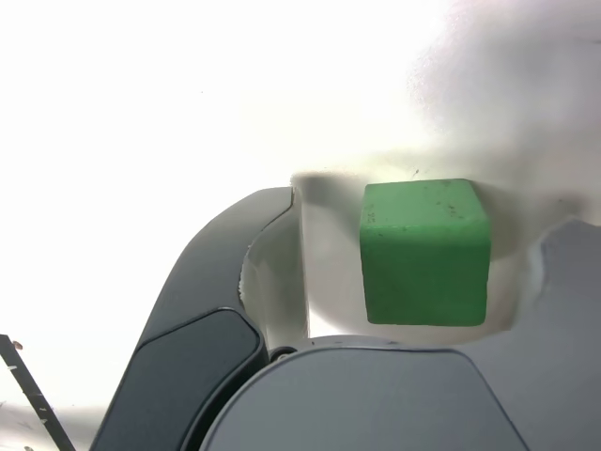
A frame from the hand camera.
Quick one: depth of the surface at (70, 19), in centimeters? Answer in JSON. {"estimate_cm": 14.9}
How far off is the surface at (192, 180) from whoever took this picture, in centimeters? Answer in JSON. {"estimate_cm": 17.0}
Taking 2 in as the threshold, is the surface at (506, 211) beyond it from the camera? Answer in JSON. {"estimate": true}
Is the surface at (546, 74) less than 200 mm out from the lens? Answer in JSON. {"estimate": true}
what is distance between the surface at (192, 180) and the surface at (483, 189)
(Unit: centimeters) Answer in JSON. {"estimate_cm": 12.5}
